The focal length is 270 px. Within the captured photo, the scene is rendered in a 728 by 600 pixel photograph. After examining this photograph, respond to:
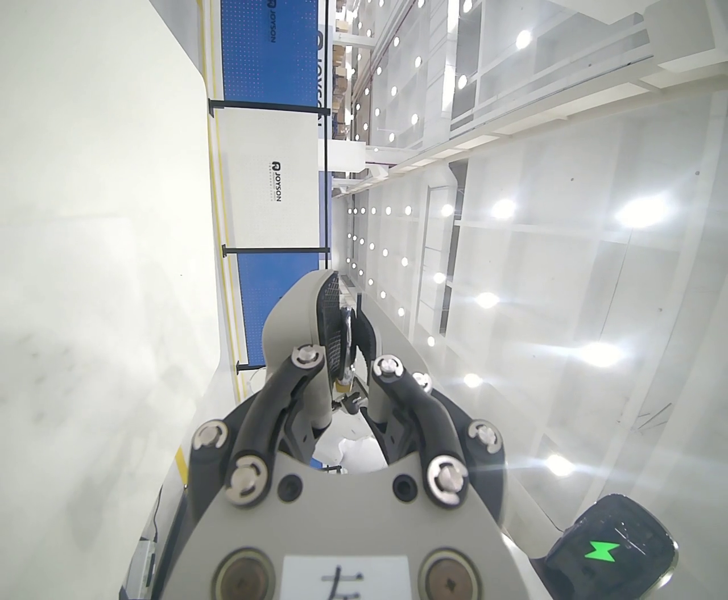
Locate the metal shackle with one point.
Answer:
[344, 341]

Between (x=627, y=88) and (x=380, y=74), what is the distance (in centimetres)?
1205.9

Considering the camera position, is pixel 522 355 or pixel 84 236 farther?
pixel 522 355

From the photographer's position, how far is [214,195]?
2.766 meters

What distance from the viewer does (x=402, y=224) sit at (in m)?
12.387

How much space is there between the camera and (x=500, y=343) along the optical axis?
7.765 metres

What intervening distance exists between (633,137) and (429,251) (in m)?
6.753

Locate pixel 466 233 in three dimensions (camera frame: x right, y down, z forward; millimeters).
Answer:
(3697, -2207, 8929)

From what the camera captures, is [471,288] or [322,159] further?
[471,288]

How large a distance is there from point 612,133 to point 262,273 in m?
6.997

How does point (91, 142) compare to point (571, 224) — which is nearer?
point (91, 142)

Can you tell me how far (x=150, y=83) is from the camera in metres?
0.286

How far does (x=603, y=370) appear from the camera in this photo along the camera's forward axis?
532.4 cm

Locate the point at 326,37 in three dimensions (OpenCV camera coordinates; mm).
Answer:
(-271, -2540, 2483)

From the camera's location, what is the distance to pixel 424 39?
9.683 meters

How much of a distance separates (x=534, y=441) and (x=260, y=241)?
8.140 metres

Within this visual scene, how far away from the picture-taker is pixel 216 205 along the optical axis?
2822 millimetres

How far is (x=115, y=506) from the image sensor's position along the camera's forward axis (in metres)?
0.248
